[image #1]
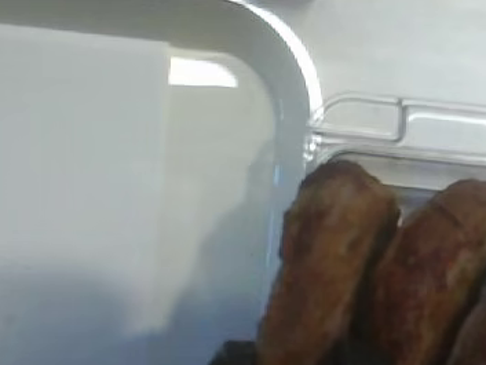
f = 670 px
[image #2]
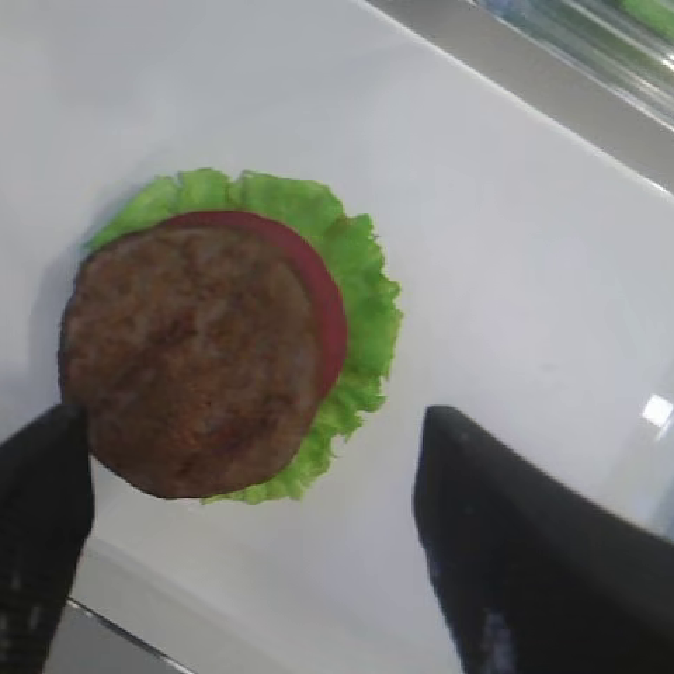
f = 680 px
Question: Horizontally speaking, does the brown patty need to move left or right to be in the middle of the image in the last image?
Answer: right

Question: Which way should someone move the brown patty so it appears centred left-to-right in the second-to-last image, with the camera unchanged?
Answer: left

